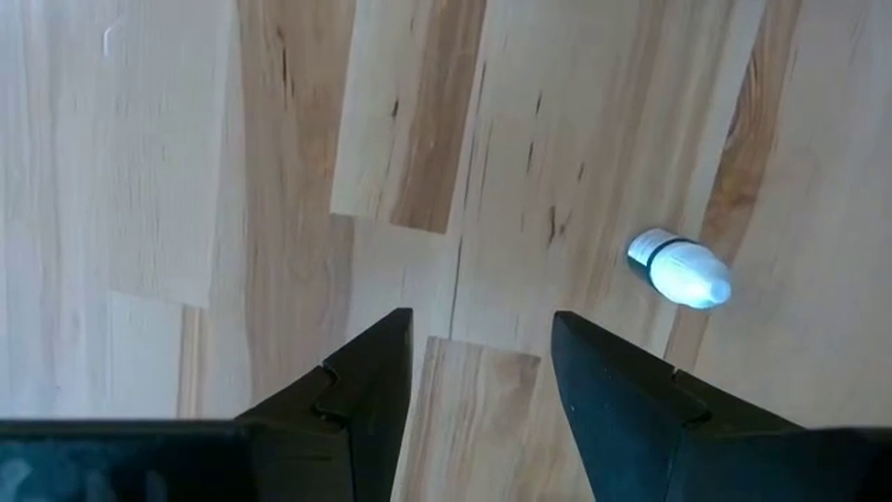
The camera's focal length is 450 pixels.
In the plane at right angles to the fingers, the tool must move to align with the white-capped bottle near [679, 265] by 6 cm to the right and 1 cm up.
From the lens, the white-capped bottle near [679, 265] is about 13 cm away.
